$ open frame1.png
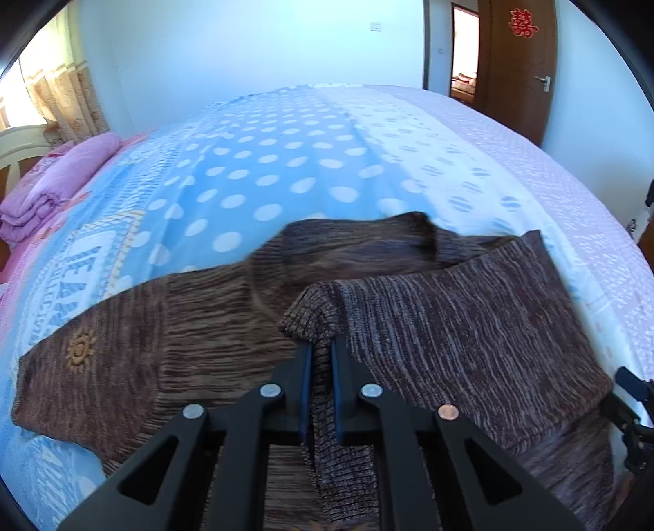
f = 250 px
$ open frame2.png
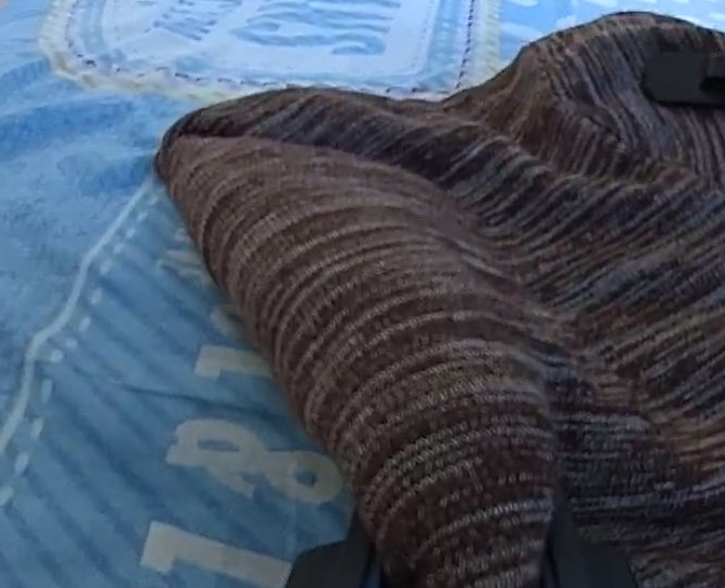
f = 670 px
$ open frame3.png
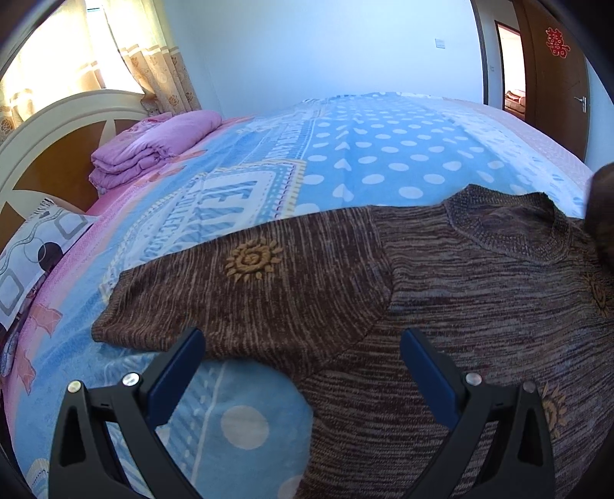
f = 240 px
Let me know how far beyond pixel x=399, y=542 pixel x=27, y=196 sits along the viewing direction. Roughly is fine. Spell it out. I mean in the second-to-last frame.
one hundred forty-three millimetres
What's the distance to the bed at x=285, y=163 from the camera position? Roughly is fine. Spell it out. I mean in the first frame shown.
three hundred thirty-one millimetres
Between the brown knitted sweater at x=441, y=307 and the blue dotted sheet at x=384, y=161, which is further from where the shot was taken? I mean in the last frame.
the blue dotted sheet
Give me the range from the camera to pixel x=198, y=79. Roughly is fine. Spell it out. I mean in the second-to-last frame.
three hundred seventeen millimetres
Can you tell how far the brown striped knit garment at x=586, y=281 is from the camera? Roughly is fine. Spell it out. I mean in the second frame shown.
one hundred fifty-three millimetres
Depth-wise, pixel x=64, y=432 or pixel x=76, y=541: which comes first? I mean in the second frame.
pixel x=76, y=541
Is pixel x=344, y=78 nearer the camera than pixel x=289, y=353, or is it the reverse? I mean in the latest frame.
pixel x=289, y=353
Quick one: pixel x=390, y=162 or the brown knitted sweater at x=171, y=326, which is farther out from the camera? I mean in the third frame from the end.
pixel x=390, y=162
